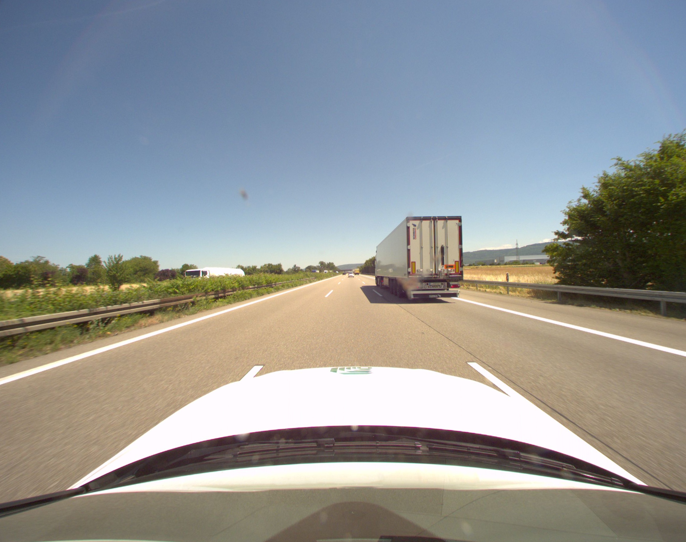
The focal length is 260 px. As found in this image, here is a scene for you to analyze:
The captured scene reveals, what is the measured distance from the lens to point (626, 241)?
1111 cm

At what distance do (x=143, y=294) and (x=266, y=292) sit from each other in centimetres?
1081

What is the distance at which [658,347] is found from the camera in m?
4.93

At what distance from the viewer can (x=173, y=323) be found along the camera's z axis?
8.10 m

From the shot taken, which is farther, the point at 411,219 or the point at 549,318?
the point at 411,219

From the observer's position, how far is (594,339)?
218 inches

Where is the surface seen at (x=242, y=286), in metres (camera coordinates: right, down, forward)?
(-6.51, 1.06, 15.86)

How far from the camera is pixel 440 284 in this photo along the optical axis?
11137 mm

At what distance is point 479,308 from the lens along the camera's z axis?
10.1 meters

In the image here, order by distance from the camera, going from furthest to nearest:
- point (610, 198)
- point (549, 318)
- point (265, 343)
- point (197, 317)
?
point (610, 198) → point (197, 317) → point (549, 318) → point (265, 343)

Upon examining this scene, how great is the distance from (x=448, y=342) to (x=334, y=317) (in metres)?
4.13

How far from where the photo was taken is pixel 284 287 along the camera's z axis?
24.1 meters

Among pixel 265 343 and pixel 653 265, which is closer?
pixel 265 343

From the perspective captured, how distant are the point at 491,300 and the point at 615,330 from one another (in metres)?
6.69

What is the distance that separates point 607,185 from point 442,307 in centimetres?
1027

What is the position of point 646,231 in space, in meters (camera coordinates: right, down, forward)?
(12.35, -1.53, 10.62)

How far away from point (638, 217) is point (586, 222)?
230 cm

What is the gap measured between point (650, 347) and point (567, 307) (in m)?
6.04

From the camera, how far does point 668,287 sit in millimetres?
9648

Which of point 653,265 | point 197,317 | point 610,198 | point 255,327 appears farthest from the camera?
point 610,198

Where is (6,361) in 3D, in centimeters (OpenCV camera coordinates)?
(-618, 164, 465)

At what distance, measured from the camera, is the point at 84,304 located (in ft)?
21.3

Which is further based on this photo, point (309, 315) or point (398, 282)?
point (398, 282)
